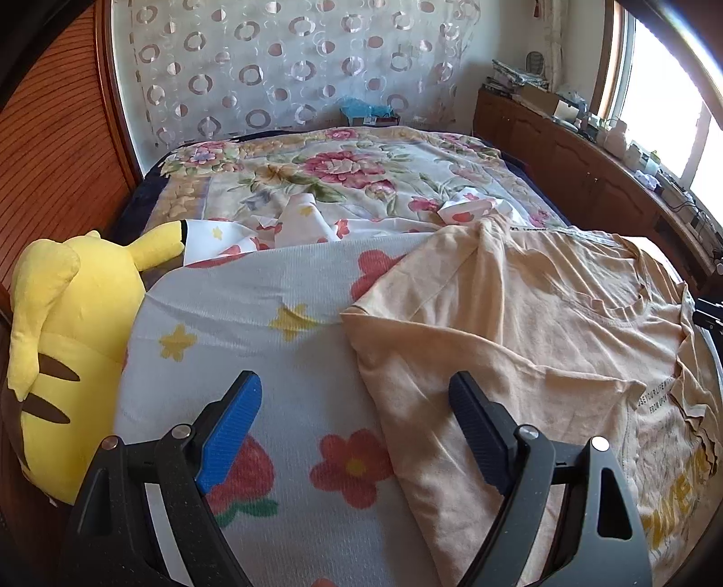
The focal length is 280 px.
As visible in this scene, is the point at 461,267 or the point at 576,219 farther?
the point at 576,219

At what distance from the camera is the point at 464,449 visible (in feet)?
0.325

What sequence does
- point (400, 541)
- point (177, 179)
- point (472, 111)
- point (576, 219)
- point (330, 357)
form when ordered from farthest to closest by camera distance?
point (472, 111) → point (576, 219) → point (177, 179) → point (330, 357) → point (400, 541)

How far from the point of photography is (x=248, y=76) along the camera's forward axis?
3.682 ft

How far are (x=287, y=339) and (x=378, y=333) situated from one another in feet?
0.153

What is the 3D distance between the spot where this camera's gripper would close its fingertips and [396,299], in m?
0.047

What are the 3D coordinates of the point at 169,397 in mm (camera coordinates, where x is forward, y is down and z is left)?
(113, 48, 94)

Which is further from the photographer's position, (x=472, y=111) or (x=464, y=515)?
(x=472, y=111)

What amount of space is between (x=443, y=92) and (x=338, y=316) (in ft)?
6.569

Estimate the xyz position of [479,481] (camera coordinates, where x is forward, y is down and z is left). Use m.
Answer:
(0.090, 0.074, -0.052)

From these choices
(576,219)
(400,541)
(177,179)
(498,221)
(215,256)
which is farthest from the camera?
(576,219)

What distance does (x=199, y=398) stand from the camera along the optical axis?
0.376 ft

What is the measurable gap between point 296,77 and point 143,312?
1729 mm

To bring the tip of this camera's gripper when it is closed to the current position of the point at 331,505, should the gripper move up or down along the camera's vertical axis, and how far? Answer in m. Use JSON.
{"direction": "down", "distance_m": 0.046}

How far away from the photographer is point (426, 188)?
736 mm

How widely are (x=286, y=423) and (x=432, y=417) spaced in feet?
0.205

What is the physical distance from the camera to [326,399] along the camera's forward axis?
0.120m

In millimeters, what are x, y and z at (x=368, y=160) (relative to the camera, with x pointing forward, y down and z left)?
(820, -467, -44)

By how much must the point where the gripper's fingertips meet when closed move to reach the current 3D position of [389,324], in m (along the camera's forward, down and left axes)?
(-0.005, -0.025, -0.016)

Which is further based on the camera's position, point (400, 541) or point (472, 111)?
point (472, 111)

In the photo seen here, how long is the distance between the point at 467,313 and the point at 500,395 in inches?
1.97

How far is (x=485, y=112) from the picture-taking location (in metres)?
1.466

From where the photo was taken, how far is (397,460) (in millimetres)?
99

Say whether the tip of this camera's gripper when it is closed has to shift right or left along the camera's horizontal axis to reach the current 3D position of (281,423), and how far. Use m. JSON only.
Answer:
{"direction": "left", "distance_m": 0.032}

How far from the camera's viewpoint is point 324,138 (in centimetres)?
93.2

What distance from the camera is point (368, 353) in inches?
4.89
